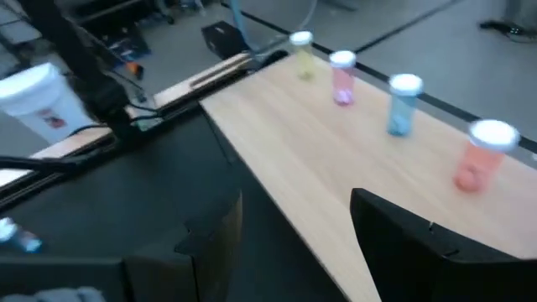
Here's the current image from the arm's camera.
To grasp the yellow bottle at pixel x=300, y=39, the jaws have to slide right.
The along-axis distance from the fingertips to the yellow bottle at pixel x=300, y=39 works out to 300 millimeters.
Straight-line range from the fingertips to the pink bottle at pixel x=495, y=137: 175 millimeters.
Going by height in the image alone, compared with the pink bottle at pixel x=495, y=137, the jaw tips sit lower.
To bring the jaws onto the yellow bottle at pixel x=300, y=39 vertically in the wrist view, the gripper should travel 71 millimeters up.
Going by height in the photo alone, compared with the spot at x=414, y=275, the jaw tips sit higher.
